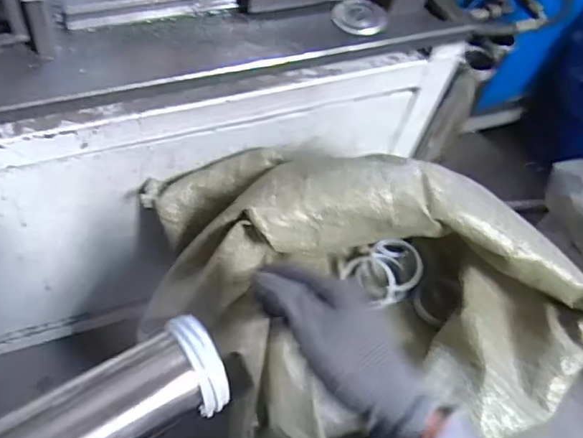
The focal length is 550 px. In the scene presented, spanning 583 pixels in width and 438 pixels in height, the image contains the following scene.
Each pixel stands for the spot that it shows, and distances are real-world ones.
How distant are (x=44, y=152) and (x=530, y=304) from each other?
52.0cm

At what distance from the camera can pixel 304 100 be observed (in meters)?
0.591

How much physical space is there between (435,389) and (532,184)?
784 millimetres

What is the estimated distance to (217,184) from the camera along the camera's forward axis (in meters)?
0.580

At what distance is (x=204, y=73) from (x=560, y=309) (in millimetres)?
438

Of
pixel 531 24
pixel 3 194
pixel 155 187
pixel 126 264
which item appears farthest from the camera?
pixel 531 24

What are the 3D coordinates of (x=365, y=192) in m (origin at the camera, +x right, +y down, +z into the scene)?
(0.069, -0.025, 0.535)

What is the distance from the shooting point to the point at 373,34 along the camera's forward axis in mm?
567

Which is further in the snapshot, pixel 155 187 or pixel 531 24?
pixel 531 24

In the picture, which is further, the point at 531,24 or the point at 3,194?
the point at 531,24

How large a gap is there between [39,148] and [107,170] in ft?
0.238

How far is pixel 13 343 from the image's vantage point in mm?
763

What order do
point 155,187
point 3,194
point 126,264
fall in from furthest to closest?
point 126,264 → point 155,187 → point 3,194

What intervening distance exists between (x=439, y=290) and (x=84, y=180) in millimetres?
430

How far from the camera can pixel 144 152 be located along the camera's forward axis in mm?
546

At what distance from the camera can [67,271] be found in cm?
66.7

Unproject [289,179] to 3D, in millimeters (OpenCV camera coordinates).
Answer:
(-3, -39, 542)

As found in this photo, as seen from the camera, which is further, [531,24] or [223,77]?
[531,24]

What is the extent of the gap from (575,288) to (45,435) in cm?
51.2

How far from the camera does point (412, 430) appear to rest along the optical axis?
0.350 metres

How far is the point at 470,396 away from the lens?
1.832ft

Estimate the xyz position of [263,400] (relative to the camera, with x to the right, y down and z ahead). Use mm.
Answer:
(-29, 180, 557)

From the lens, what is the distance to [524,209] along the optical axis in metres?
1.061
